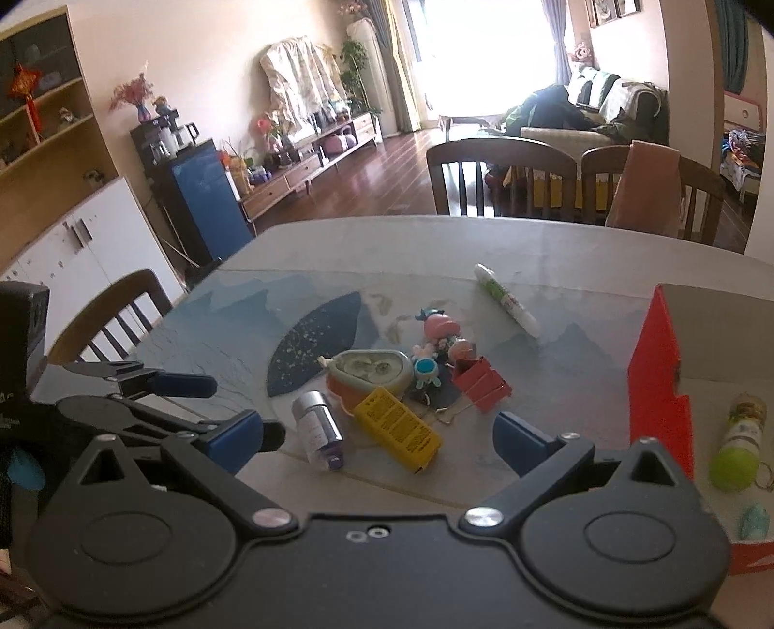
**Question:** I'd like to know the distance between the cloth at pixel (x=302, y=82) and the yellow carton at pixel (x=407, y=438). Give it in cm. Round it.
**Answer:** Roughly 382 cm in a straight line.

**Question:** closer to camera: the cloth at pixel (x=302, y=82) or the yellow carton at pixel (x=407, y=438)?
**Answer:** The yellow carton, I think.

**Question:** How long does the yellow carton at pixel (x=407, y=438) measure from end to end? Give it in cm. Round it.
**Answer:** I'd say 7 cm.

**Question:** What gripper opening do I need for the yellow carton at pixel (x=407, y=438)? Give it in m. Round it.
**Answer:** The yellow carton at pixel (x=407, y=438): about 0.04 m.

